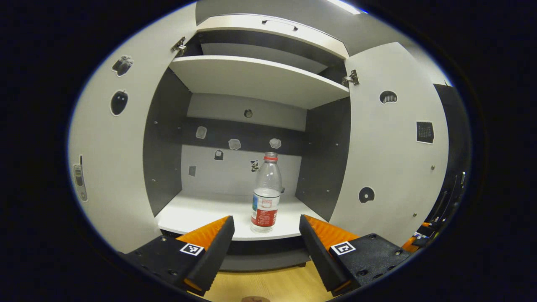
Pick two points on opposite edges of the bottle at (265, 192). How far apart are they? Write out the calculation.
True size ≈ 5.6 cm
Endpoints: (254, 191), (280, 194)
Size in the image = √((280 − 254)² + (194 − 191)²) = 26 px
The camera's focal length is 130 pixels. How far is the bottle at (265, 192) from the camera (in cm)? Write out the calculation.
Distance from the camera = focal length × true size / size in the image = 130 × 5.6 / 26 = 28.0 cm
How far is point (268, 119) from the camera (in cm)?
51.9
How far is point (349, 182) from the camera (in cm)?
28.3
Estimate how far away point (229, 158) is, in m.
0.50
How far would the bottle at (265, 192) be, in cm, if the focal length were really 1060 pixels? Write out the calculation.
Distance from the camera = focal length × true size / size in the image = 1060 × 5.6 / 26 = 228.3 cm
